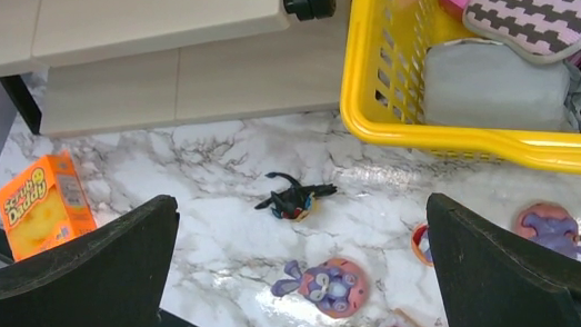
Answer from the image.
Operator: Which of left or right would make the claim 'the purple bunny figurine at x=554, y=233 isn't on the gripper's ___' the truth, judging by the camera view?
a. left
b. right
Robot: a.
Operator: If a wiper moved rightward across the whole photo, which would it pass later, the black winged toy at x=293, y=204 or the purple bunny figurine at x=554, y=233?
a. the black winged toy
b. the purple bunny figurine
Robot: b.
